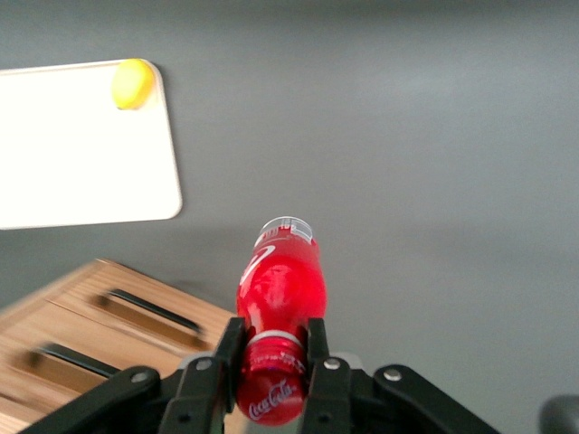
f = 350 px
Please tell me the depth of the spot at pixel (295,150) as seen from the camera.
~58.2 centimetres.
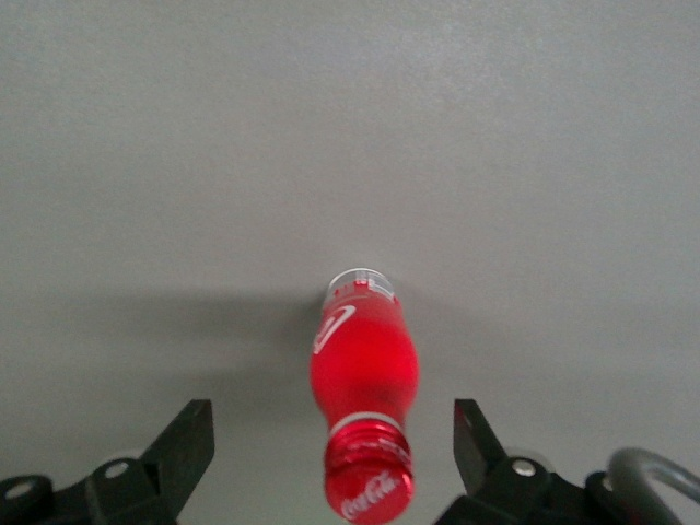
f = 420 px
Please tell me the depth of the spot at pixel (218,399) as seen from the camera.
~30.8 centimetres.
